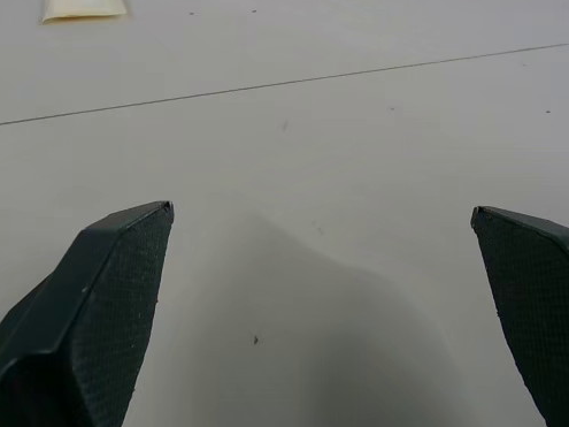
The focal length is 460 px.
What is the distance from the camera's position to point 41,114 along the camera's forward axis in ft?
0.675

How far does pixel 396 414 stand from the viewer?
9.8 centimetres

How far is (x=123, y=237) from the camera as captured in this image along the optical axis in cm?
7.5

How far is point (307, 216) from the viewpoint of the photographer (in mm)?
148

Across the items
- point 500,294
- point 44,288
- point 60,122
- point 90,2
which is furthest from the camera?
point 90,2

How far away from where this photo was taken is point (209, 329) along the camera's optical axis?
0.113 meters

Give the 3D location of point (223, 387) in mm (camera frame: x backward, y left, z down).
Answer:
(-101, 13, 38)

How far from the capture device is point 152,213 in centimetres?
9.0

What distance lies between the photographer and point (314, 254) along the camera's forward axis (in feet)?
0.443

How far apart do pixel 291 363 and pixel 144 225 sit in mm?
49

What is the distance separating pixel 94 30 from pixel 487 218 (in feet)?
0.935

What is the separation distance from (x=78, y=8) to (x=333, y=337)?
31.0 centimetres

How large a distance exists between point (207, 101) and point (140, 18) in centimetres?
13.8

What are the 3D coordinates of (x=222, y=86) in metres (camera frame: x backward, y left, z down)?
(-0.226, 0.031, -0.064)

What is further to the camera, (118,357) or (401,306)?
(401,306)

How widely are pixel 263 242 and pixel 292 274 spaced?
1.6 centimetres

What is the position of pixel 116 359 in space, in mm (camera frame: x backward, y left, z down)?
(-70, 25, 22)

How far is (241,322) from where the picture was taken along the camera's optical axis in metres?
0.116

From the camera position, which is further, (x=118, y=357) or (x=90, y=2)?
(x=90, y=2)

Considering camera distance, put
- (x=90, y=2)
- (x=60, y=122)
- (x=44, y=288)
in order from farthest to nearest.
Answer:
(x=90, y=2) → (x=60, y=122) → (x=44, y=288)

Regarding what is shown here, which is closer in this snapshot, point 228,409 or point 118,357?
point 118,357

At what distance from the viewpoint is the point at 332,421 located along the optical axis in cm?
9.8
